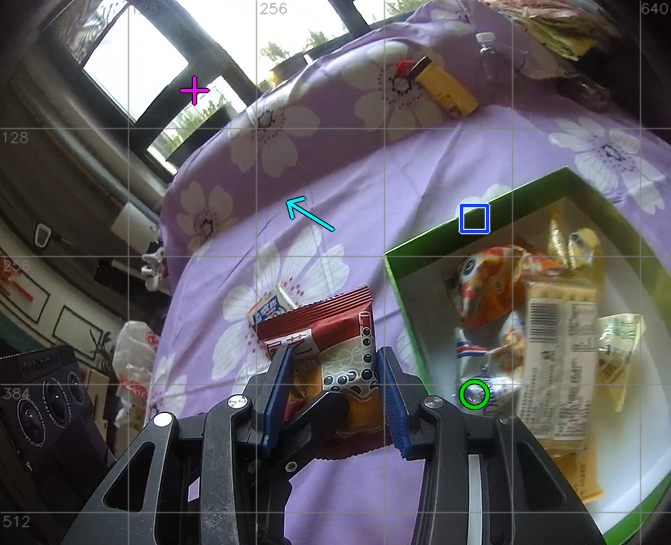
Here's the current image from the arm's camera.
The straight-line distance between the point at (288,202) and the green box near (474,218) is 389 mm.
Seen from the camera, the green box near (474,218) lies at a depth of 183 mm.
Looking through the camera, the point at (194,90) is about 811 mm away.
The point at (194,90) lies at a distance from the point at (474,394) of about 1401 mm.
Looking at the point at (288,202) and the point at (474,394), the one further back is the point at (288,202).
